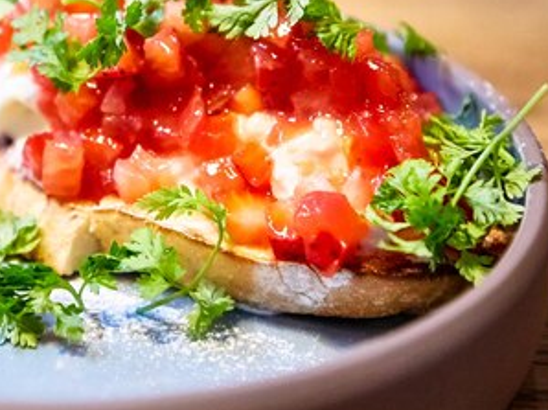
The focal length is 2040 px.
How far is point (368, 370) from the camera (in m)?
0.343
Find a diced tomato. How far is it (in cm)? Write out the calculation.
Pixel: (328, 217)
Endpoints: (296, 208), (366, 230)
Span in pixels = √((366 - 296)² + (230 - 208)²) = 73 px
True span ≈ 1.5 cm
Distance = focal length × true span / span in pixels = 2040 × 1.5 / 73 = 41.9 cm
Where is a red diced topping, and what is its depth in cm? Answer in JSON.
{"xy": [205, 116], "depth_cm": 42.7}
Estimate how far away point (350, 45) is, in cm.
42.1
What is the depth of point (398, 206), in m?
0.405
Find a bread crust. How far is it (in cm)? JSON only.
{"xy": [182, 234], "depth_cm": 42.0}
